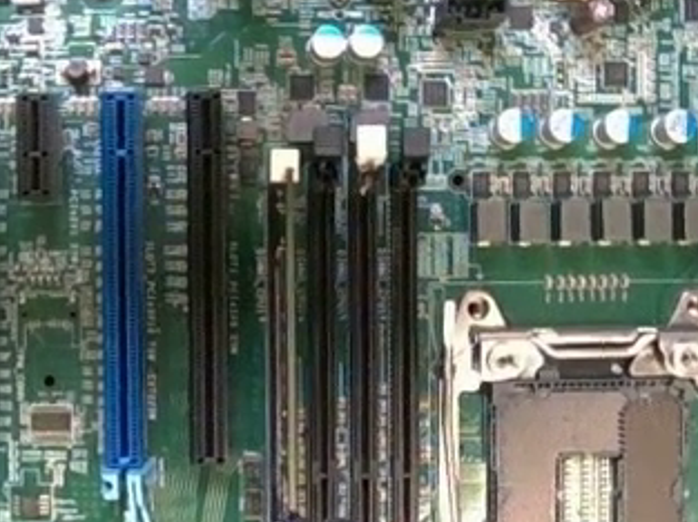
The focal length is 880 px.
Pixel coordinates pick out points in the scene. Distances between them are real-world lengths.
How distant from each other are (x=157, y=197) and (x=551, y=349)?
0.344 feet

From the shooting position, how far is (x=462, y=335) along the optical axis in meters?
0.224

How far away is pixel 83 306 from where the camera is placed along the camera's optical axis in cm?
21.2

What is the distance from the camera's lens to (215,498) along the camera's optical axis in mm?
215

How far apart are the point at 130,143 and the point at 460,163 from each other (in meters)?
0.082

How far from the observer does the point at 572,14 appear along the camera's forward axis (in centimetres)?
23.1

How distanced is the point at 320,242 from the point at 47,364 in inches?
2.92

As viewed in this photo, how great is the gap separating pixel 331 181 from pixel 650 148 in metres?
0.083

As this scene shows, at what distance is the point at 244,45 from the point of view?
220mm

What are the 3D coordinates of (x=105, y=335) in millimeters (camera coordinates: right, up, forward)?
(-58, -18, 204)

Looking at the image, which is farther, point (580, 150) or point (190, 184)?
point (580, 150)

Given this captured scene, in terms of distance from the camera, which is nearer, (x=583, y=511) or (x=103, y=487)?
(x=103, y=487)

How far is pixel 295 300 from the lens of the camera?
8.57 inches

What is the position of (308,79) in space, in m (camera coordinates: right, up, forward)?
(-0.010, 0.045, 0.221)

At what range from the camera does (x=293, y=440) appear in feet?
0.711

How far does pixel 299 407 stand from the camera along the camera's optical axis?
0.712ft

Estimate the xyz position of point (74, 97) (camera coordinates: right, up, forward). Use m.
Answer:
(-0.068, 0.041, 0.214)

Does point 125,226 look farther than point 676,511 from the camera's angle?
No

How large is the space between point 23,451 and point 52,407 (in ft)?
0.044

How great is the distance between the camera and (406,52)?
225 mm

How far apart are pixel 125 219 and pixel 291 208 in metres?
0.040
